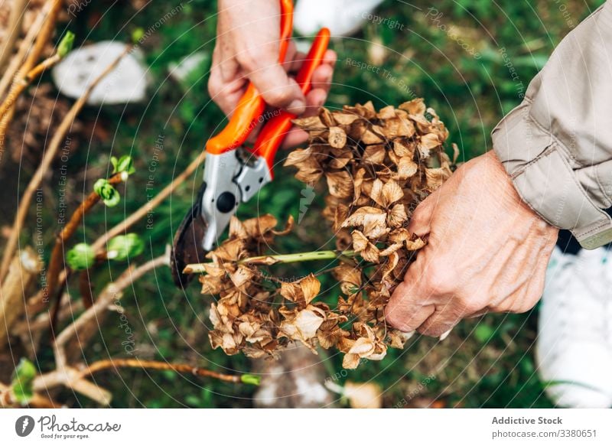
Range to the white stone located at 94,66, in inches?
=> I'd say 32.4 inches.
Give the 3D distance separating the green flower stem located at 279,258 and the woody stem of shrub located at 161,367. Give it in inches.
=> They're about 6.8 inches apart.
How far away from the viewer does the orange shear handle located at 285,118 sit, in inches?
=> That's 23.9 inches.
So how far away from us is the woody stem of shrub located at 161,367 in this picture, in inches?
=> Roughly 25.2 inches.
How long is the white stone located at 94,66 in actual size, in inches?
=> Around 3.6 inches, longest side.
